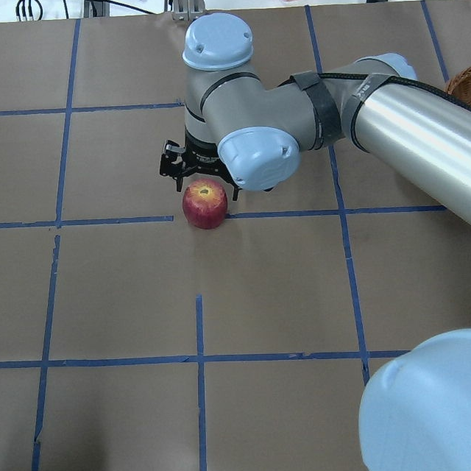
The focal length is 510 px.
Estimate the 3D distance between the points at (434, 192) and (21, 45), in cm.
92.2
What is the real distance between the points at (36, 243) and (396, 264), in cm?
59.9
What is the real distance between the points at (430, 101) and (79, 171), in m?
0.636
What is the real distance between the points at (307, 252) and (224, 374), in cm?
24.1
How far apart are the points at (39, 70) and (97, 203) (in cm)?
33.6
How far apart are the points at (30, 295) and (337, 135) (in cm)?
55.0
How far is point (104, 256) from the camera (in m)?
0.865
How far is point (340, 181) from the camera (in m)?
0.900
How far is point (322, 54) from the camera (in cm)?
101.4
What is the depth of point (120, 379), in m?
0.778
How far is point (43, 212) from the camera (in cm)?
90.6
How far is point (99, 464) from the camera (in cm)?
73.4
